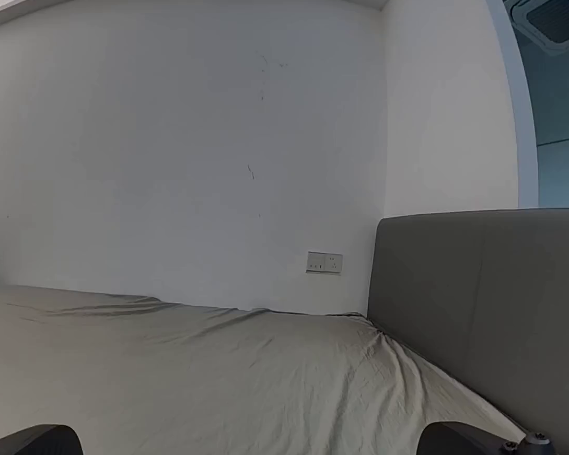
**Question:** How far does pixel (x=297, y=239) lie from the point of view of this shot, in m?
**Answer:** About 1.42 meters from the camera.

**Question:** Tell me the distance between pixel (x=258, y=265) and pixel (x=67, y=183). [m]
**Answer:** Best guess: 1.09 meters.

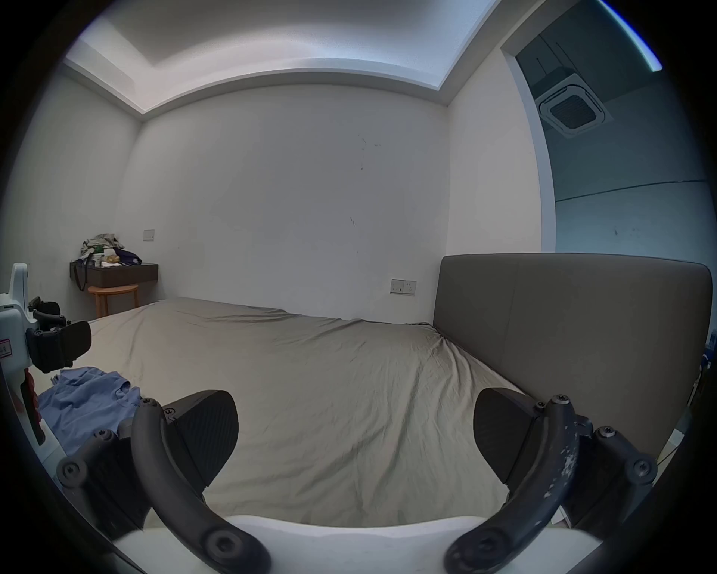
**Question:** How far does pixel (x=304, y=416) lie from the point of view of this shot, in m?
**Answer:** About 0.45 meters from the camera.

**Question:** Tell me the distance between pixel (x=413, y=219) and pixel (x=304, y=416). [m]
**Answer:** Best guess: 1.33 meters.

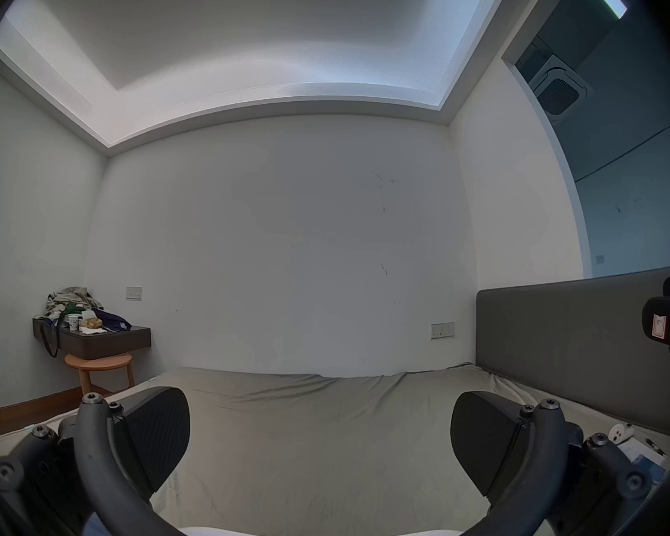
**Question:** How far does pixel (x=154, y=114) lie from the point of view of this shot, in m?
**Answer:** About 1.45 meters from the camera.

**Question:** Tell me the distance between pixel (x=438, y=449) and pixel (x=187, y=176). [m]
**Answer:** Best guess: 2.13 meters.

